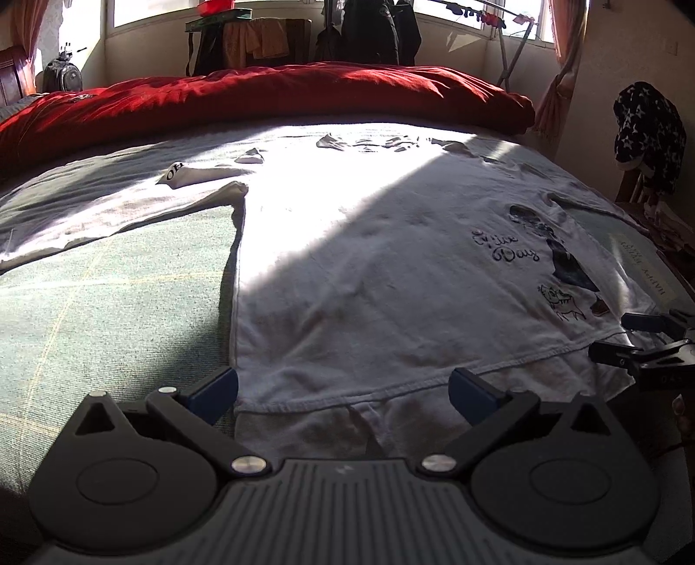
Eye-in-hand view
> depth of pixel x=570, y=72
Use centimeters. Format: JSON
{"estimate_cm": 124.3}
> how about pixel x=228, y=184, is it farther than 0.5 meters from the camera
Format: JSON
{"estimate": false}
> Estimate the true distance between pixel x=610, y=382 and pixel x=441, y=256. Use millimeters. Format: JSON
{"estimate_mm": 196}
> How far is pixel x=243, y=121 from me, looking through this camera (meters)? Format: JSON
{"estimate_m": 0.663}
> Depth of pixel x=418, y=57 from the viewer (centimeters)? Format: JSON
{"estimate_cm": 206.3}
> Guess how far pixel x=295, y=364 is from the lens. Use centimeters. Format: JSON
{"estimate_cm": 19.4}
